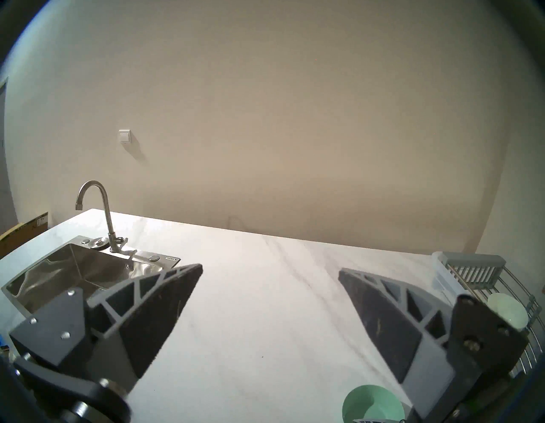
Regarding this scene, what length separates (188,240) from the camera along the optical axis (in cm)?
85.6

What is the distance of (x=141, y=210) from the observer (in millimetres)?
1291

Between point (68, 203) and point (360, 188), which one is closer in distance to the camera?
point (360, 188)

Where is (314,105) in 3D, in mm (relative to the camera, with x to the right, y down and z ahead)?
(212, -507, 967)

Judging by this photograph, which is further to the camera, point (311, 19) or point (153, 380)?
point (311, 19)

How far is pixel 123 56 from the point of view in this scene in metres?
0.951

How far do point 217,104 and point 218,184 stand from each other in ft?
1.384

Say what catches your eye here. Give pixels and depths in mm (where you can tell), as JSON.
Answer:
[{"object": "rack", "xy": [474, 265]}, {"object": "steel sink", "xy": [73, 272], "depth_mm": 724}, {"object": "curved faucet", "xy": [108, 217], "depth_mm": 677}]

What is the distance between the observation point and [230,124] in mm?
1043

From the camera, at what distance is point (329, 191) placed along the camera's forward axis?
110.9cm

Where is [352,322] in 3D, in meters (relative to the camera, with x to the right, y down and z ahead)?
(0.220, 0.300, 0.528)

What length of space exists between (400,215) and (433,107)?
0.586m

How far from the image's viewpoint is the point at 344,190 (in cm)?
109.9

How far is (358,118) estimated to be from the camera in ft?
3.169

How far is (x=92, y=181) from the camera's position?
57.5 cm

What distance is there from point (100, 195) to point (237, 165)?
1.028 m

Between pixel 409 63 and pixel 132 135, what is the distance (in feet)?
5.003

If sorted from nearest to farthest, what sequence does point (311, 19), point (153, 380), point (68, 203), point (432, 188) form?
point (153, 380)
point (311, 19)
point (432, 188)
point (68, 203)
